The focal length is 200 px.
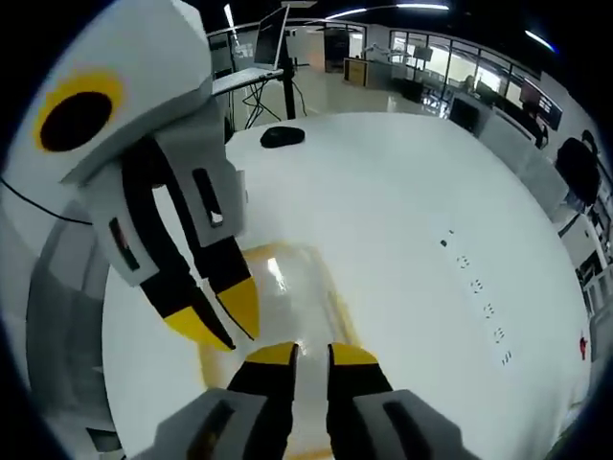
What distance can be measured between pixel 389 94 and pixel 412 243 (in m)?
4.229

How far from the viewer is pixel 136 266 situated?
74 mm

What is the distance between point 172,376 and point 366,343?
23.4 cm

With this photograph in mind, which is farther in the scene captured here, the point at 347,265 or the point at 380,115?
the point at 380,115

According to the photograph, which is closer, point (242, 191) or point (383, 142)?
point (242, 191)

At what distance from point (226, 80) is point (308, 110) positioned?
2.075m

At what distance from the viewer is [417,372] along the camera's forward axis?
16.3cm

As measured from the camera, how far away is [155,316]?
20.8 cm

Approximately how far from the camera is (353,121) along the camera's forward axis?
48.8 centimetres

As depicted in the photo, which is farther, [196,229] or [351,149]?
[351,149]

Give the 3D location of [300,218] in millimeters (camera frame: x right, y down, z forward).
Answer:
(-11, -37, 287)

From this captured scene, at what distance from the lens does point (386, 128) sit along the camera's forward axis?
18.25 inches

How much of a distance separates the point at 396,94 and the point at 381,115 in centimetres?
389.5

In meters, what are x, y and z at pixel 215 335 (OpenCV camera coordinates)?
(-0.055, 0.054, 0.102)

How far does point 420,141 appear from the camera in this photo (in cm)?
43.0

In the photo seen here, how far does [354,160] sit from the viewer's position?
14.41 inches

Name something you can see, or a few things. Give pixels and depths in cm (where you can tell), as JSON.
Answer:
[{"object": "smooth matt white table", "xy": [401, 192], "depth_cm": 31.2}, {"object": "glossy clear plastic container", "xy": [287, 287]}]

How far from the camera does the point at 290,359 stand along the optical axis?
0.084 m
